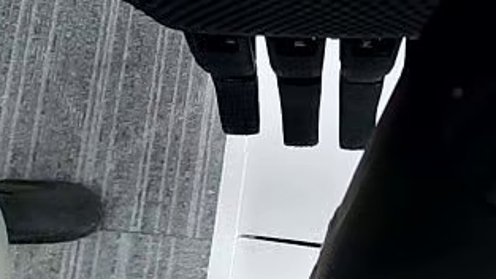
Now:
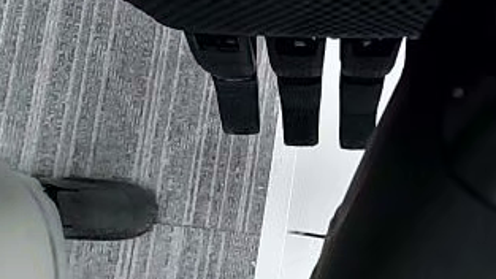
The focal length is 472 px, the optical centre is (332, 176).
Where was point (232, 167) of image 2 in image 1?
[181, 171]
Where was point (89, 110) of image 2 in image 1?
[28, 113]
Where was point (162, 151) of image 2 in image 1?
[107, 155]
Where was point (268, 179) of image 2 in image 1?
[219, 183]
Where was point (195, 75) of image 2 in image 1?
[141, 77]
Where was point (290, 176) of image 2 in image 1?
[241, 180]
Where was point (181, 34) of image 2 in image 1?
[126, 35]
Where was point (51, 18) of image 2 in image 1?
out of view
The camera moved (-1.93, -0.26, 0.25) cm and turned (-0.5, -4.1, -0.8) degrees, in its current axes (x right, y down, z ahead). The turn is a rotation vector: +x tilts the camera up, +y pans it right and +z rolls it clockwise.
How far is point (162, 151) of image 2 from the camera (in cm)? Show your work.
In image 1: (107, 155)
Lens distortion: small
Without the rotation = (107, 155) rotated by (0.5, 4.1, 0.8) degrees = (147, 149)
Shift in x = 147 - 162 = -15 px
Pixels from centre = 147 - 332 = -185 px
Depth = (focal length * move right - pixels from centre * move ahead) / shift = (472 * (-1.93) - (-185) * 0.25) / (-15) = (-910.96 - (-46.25)) / (-15) = -864.71 / (-15) = 57.6 cm
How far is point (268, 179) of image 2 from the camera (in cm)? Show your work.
In image 1: (219, 183)
Lens distortion: small
Without the rotation = (219, 183) rotated by (0.5, 4.1, 0.8) degrees = (254, 177)
Shift in x = 254 - 268 = -14 px
Pixels from centre = 254 - 332 = -78 px
Depth = (focal length * move right - pixels from centre * move ahead) / shift = (472 * (-1.93) - (-78) * 0.25) / (-14) = (-910.96 - (-19.5)) / (-14) = -891.46 / (-14) = 63.7 cm
